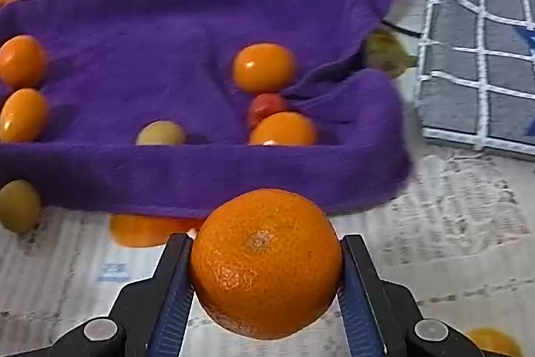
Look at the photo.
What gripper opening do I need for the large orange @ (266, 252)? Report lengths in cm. I'd put it at 3.8 cm.
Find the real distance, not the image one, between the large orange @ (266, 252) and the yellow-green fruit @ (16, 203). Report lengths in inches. Roughly 6.5 in in a straight line.
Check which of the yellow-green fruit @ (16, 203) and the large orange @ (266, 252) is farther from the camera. I'd go with the yellow-green fruit.
